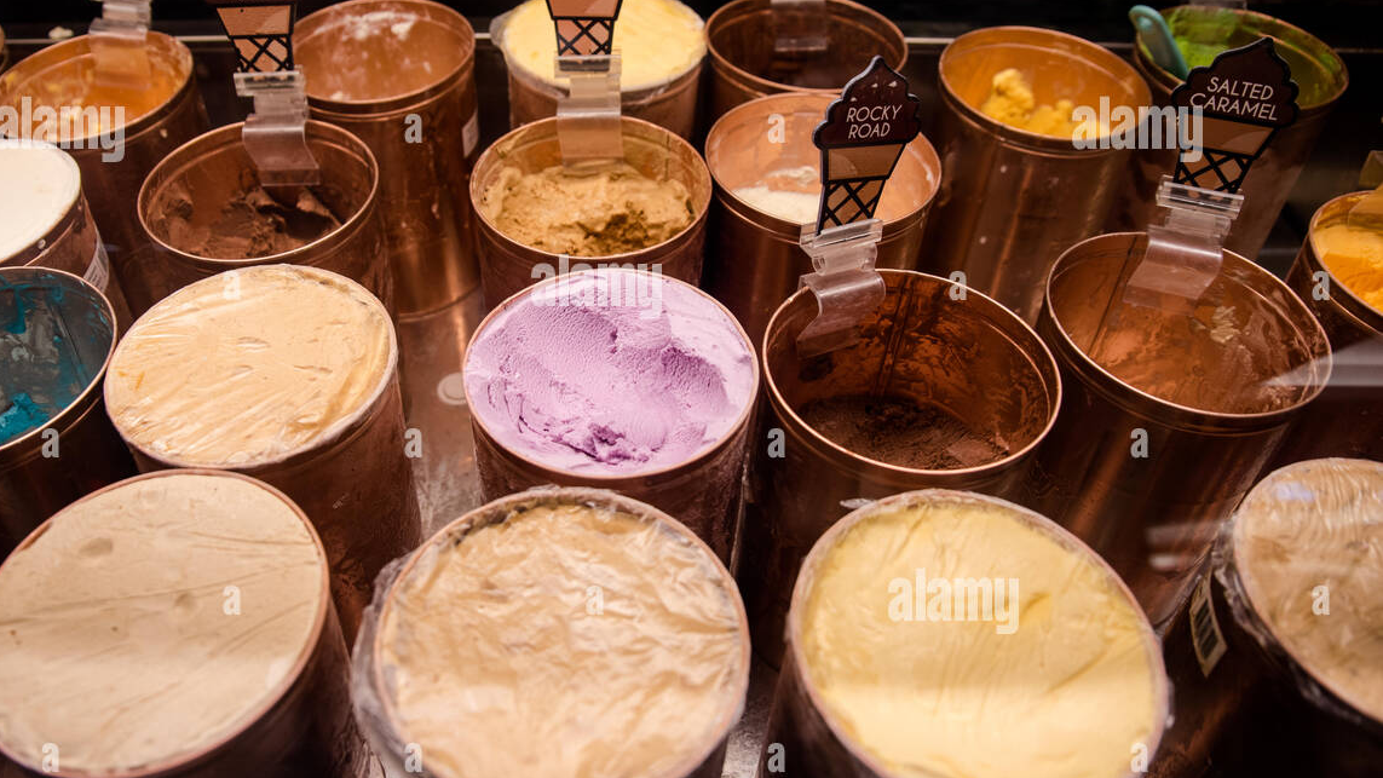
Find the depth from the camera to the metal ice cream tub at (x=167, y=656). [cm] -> Its depth is about 58.8 cm.
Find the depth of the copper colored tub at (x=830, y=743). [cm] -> Its depth is about 55.2 cm.
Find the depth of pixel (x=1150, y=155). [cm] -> Its depth is about 99.2 cm.
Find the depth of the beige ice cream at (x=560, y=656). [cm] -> Its depth is about 59.8 cm.
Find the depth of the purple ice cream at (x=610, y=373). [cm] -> Its depth is about 77.0 cm.
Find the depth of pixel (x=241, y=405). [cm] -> Its depth is about 72.4 cm.
